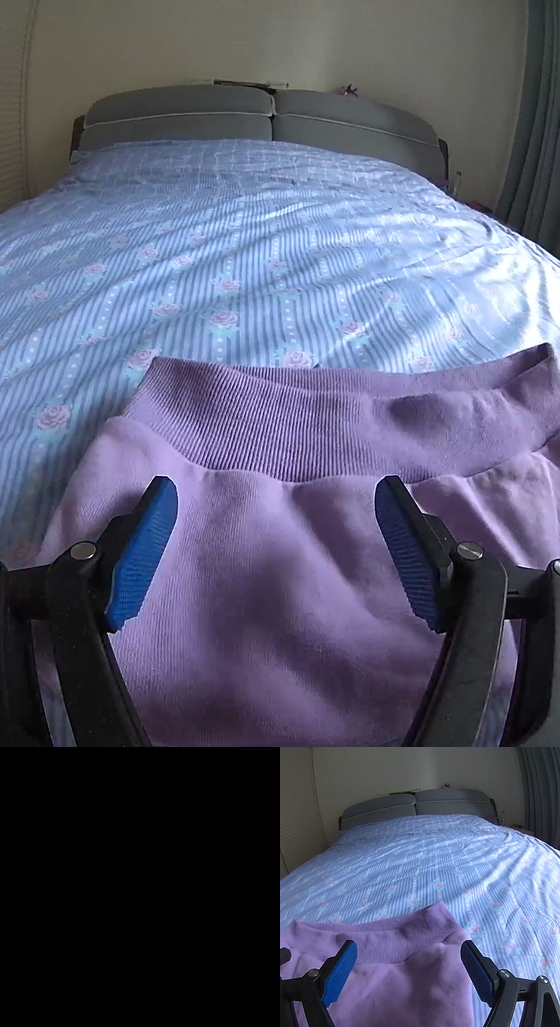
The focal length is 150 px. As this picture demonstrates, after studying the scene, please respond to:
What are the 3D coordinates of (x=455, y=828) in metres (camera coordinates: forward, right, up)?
(1.076, 0.273, 0.443)

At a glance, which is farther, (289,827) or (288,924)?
(289,827)

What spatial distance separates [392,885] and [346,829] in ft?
5.11

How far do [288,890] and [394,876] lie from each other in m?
0.46

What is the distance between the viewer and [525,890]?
0.29 metres

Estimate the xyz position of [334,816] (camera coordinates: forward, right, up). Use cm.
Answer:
(175.9, -117.3, 102.6)

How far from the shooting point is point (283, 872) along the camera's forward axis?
1.11m

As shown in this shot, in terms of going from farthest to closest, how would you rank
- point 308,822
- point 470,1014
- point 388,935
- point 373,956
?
point 308,822
point 388,935
point 373,956
point 470,1014

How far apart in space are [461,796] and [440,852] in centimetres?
136.6

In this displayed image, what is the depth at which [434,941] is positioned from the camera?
178mm

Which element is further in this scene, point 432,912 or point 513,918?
point 513,918

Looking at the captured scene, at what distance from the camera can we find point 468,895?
283 millimetres

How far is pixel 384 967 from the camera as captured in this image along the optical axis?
156mm

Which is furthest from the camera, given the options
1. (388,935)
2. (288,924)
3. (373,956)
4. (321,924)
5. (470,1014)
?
(288,924)

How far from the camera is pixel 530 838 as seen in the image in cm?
82.7

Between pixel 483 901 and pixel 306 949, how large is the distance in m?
0.32

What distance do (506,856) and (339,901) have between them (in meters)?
0.53

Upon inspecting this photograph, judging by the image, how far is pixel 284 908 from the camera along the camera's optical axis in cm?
33.6

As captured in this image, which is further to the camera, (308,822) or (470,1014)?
(308,822)

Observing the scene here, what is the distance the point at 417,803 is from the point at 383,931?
5.433 feet

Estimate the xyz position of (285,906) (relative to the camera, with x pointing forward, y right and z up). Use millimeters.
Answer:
(344, -422, -51)

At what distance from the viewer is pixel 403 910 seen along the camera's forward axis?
0.887 ft

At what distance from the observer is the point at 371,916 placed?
26.4 cm
